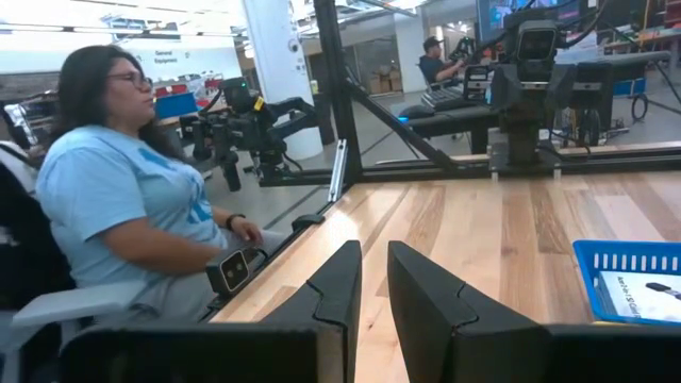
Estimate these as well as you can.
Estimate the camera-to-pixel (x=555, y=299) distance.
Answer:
13.8in
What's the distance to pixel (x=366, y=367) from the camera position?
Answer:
12.4in
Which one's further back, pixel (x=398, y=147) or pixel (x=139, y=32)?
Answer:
pixel (x=139, y=32)
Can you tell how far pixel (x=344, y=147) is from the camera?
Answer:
31.1in
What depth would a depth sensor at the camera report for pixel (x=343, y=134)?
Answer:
31.1in
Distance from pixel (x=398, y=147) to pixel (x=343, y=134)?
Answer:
6.5in
